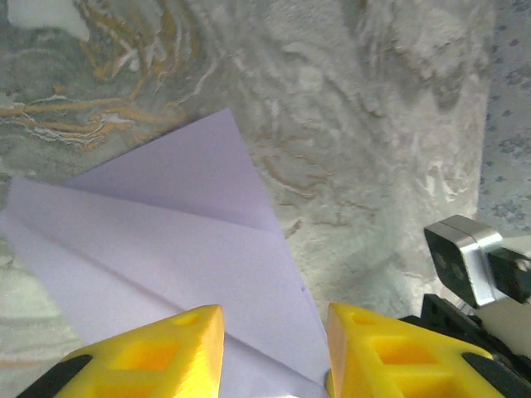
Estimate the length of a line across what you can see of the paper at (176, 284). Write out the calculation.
Real size ≈ 10.9 cm
Edge pixels: (76, 328), (282, 239)
Size in the image = √((282 − 76)² + (328 − 239)²) = 224 px
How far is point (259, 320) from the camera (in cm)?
18.6
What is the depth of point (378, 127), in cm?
26.1
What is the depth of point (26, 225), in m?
0.102
